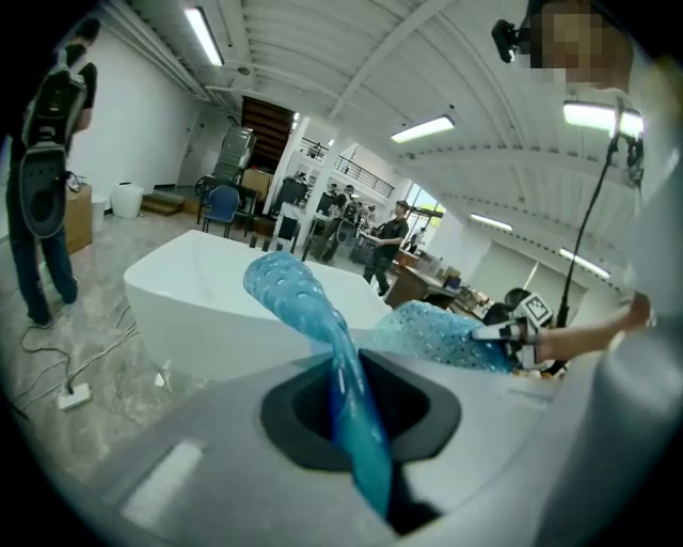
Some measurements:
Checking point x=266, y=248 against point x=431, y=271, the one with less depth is point x=266, y=248.
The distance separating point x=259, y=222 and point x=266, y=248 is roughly 2.47 m.
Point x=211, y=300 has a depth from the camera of 0.53 m.
